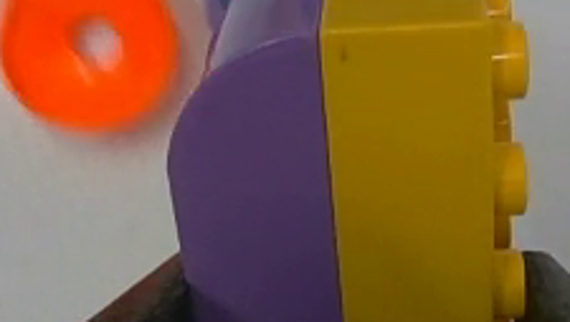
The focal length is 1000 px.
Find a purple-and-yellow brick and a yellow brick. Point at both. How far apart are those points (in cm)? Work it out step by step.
Purple-and-yellow brick: at (345, 163), depth ≈ 11.6 cm
Yellow brick: at (414, 44), depth ≈ 10.9 cm
Offset in the image plane ≈ 1.5 cm
Depth offset = 11.6 - 10.9 = 0.7 cm
Total distance = √(offset in the image plane² + depth offset²) = √(1.5² + 0.7²) = 1.7 cm
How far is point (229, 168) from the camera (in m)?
0.117
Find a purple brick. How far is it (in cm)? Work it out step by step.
Location: (249, 178)
Edges: (178, 220), (330, 211)
Apparent size = √((330 - 178)² + (220 - 211)²) = 152 px
True size ≈ 1.9 cm
Distance = focal length × true size / apparent size = 1000 × 1.9 / 152 = 12.5 cm
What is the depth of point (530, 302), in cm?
12.5
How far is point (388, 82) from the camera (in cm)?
11.1
